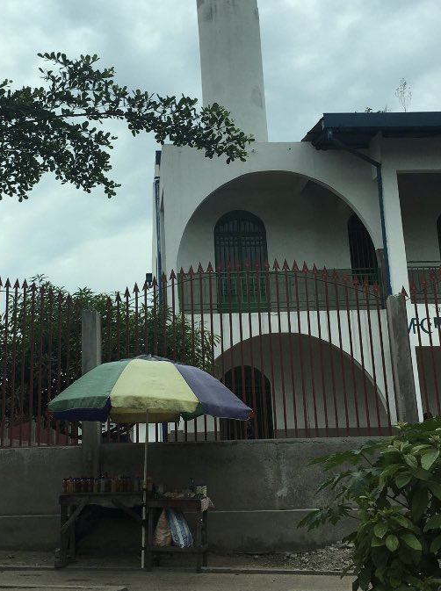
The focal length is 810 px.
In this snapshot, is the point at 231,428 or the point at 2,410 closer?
the point at 2,410

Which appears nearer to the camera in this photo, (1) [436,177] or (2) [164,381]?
(2) [164,381]

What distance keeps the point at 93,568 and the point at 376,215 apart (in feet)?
33.4

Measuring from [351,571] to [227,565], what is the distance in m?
1.52

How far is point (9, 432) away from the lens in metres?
8.88

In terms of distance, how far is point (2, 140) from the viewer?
19.2ft

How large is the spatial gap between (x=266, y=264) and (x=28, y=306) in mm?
2924

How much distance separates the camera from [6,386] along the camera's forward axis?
899 centimetres

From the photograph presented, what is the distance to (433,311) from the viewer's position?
14088 millimetres

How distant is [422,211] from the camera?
1790 centimetres

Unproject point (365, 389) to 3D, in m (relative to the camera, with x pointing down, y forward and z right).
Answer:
(1.05, 9.35, 1.63)

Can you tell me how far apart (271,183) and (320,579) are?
11.1 metres

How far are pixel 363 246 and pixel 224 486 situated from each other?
992 centimetres

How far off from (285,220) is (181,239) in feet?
8.95

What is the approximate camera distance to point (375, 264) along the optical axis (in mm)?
17451

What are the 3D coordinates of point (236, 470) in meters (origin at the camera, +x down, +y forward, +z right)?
(1.88, 8.91, 0.17)

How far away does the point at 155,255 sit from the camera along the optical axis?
81.8ft

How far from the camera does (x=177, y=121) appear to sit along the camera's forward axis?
20.4 ft

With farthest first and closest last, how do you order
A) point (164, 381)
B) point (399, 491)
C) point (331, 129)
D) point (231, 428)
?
1. point (331, 129)
2. point (231, 428)
3. point (164, 381)
4. point (399, 491)

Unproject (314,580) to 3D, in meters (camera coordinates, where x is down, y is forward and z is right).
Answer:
(2.55, 7.53, 0.83)

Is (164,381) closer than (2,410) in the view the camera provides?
Yes

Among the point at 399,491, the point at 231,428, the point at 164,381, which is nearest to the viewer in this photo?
the point at 399,491

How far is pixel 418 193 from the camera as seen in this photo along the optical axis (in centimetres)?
1794
